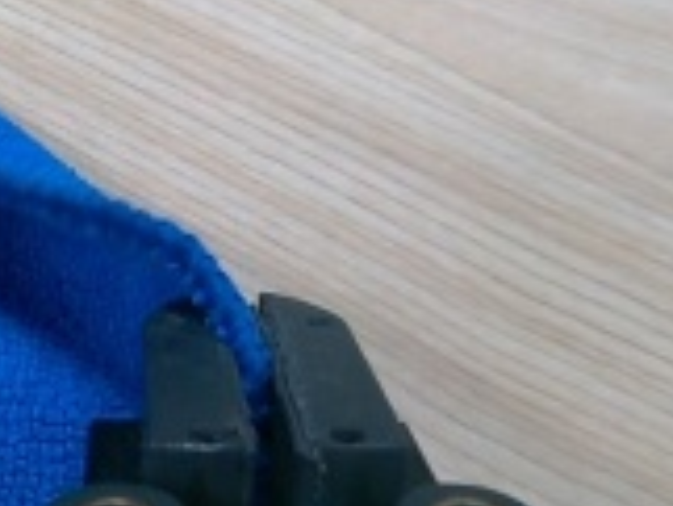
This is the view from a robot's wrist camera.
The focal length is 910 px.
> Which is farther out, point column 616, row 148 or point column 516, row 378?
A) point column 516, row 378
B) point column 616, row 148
B
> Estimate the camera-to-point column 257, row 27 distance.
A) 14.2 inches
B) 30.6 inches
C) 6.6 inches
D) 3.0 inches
C
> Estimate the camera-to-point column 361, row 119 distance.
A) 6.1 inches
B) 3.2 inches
A
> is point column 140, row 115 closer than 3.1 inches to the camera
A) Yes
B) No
B
